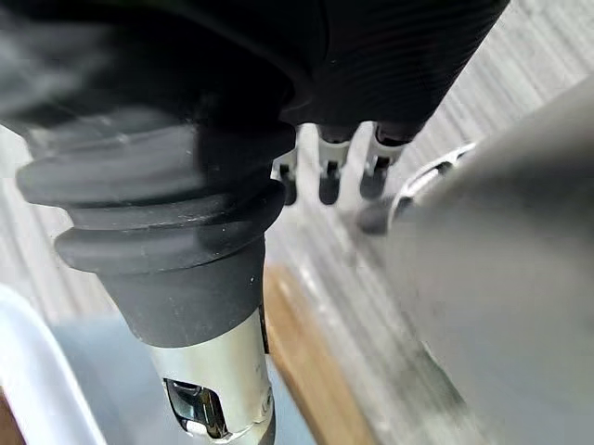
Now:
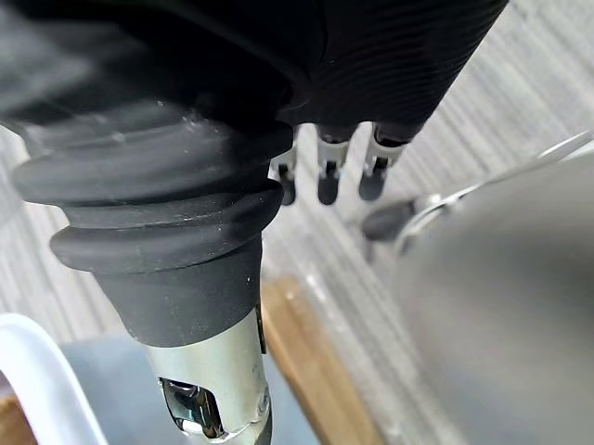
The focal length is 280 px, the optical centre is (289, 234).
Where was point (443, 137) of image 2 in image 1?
[443, 131]
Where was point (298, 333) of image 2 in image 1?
[290, 324]
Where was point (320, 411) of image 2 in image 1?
[310, 403]
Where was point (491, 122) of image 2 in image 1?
[492, 118]
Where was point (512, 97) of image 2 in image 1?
[514, 94]
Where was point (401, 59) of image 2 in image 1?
on the gripper
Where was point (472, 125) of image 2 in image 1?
[473, 120]
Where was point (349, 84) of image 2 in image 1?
on the gripper
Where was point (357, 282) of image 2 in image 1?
[352, 274]
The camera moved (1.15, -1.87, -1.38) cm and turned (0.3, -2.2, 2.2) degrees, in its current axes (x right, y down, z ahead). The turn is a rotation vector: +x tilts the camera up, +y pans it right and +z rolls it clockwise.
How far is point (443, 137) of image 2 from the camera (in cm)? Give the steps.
Match in image 1: (443, 131)
Lens distortion: small
Without the rotation = (443, 131) rotated by (-0.3, 2.2, -2.2) degrees = (453, 124)
Disparity in y = 124 − 137 = -13 px
Pixels from centre = 124 − 234 = -110 px
Depth = (focal length × move down − pixels from centre × move ahead) / disparity = (280 × (-1.87) − (-110) × (-1.38)) / (-13) = (-523.6 − 151.8) / (-13) = -675.4 / (-13) = 52.0 cm
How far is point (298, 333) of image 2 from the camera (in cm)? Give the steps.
Match in image 1: (290, 324)
Lens distortion: small
Without the rotation = (290, 324) rotated by (-0.3, 2.2, -2.2) degrees = (304, 325)
Disparity in y = 325 − 333 = -8 px, too small to triangulate
Depth by eye ≈ 56.7 cm
